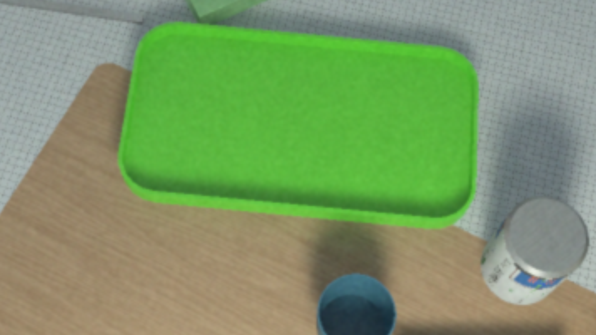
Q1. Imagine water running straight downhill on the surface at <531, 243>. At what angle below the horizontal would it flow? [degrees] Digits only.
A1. 0

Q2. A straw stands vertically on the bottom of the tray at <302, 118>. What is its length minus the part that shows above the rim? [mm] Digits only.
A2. 19

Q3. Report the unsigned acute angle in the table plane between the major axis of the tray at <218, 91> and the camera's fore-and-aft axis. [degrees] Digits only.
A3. 89

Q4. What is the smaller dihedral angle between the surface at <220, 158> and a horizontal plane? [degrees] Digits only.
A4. 0

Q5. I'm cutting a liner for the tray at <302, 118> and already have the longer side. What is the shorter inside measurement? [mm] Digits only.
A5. 181

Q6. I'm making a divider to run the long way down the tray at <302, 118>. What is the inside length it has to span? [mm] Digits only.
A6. 342

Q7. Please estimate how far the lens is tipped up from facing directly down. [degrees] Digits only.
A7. 21

